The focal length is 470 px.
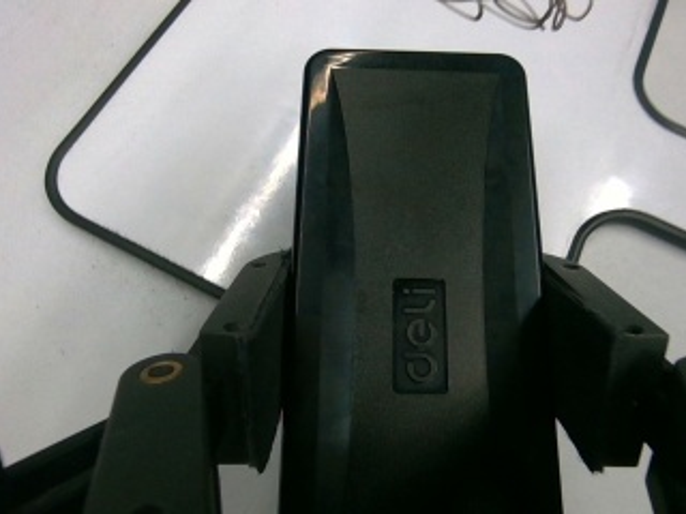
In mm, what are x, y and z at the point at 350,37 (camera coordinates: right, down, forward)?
(3, -80, 169)

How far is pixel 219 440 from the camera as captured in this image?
66 mm

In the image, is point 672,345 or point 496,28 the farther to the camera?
point 496,28

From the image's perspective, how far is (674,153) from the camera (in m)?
0.15

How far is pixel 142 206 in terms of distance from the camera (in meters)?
0.15

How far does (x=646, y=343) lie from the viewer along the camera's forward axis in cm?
5.9

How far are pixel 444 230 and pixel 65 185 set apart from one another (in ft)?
0.42

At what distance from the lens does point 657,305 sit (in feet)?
0.46

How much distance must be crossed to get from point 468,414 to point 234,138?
0.387 feet

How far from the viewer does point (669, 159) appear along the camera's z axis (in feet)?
0.50

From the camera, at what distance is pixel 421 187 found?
83mm

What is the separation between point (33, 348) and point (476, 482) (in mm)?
128

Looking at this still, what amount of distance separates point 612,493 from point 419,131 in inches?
4.26

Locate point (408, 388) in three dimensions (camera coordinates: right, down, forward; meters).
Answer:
(0.011, 0.021, 0.075)

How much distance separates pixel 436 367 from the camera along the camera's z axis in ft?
0.25

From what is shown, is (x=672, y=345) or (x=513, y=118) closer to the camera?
(x=513, y=118)

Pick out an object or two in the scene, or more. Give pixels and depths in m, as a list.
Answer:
- black eraser block (419, 290): 0.079 m

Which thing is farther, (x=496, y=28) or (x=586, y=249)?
(x=496, y=28)
